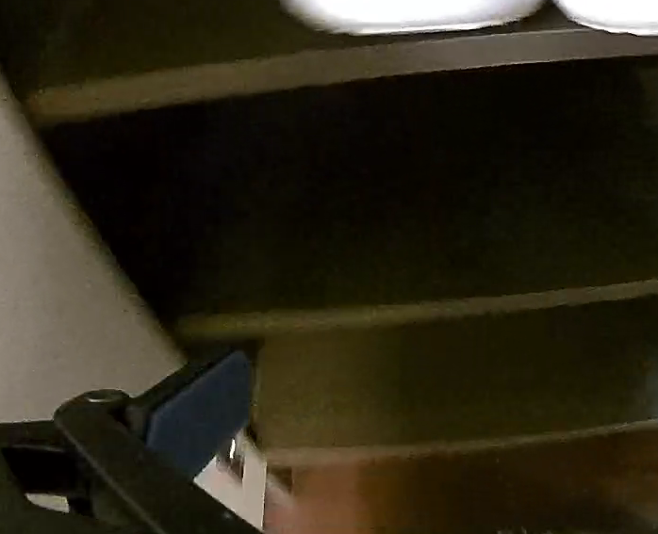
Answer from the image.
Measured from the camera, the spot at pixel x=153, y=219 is 425 millimetres away.
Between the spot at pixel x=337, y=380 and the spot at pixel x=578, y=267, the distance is 282 millimetres.
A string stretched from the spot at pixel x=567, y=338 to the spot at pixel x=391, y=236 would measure 244 millimetres.
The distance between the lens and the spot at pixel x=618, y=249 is 406 millimetres.
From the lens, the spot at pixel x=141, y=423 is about 109 millimetres away.
